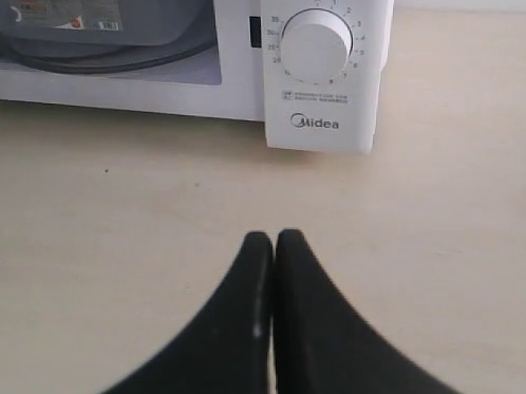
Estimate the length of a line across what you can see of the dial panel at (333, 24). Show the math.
Actual size ≈ 7.9 cm
Opposite edges: (262, 24), (389, 24)
Size in the image = 389 - 262 = 127 px
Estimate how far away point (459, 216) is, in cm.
35.0
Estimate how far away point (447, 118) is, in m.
0.442
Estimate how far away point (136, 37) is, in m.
0.431
